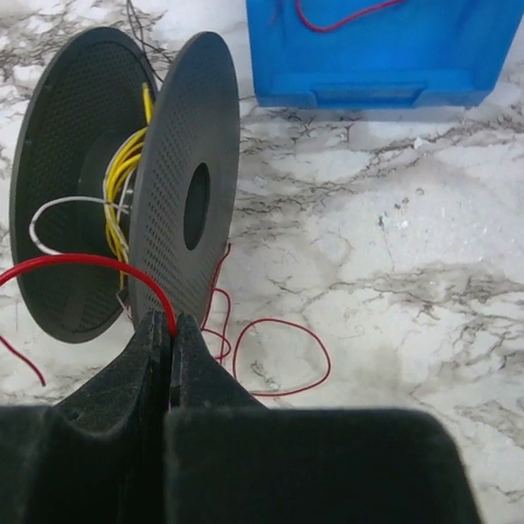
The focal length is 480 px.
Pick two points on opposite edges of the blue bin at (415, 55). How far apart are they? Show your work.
True size: about 14.9 cm
Edge pixels: (252, 54), (505, 54)
Size in pixels = 505 - 252 = 253 px
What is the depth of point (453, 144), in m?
0.350
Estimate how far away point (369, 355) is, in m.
0.362
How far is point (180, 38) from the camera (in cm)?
40.7
